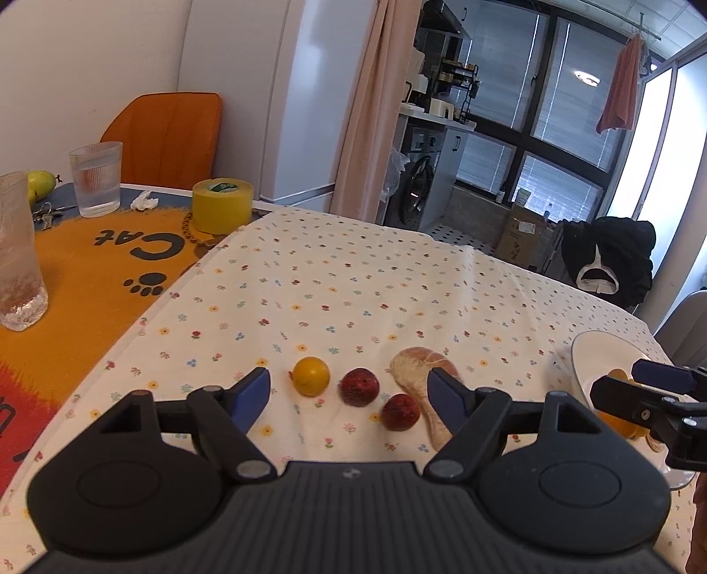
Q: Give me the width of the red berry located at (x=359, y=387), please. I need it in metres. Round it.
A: 0.03
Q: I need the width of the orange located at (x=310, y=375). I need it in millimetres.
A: 25
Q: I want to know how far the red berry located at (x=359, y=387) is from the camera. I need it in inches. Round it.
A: 8
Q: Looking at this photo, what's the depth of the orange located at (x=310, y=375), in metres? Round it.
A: 0.21
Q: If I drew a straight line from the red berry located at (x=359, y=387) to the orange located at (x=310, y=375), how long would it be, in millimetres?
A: 32
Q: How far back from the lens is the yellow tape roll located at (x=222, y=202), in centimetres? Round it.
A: 36
